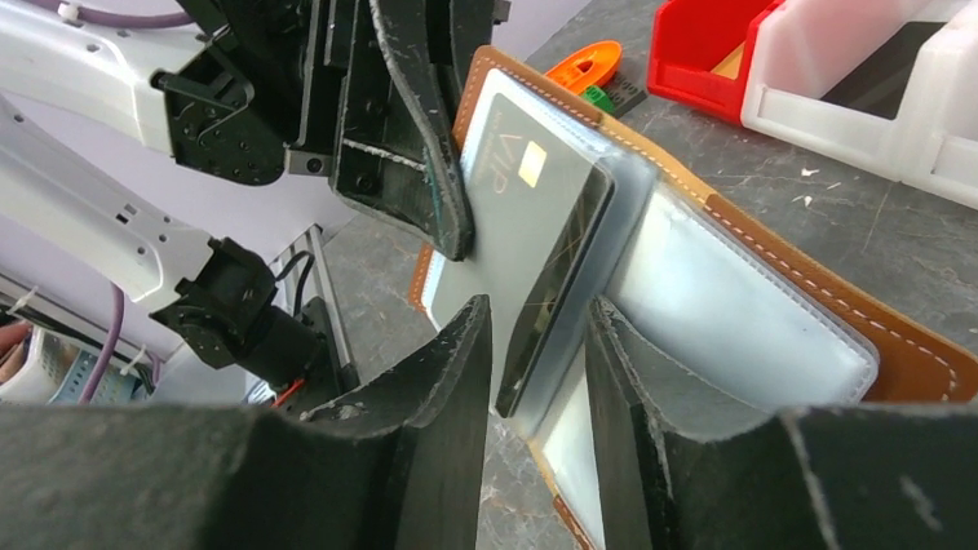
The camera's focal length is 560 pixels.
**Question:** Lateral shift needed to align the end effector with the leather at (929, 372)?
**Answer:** About 0.068 m to the right.

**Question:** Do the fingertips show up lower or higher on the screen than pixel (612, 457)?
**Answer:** The fingertips are higher in the image.

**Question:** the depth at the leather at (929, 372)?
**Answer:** Around 0.096 m.

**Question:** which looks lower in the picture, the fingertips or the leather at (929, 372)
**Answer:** The leather at (929, 372) is lower in the picture.

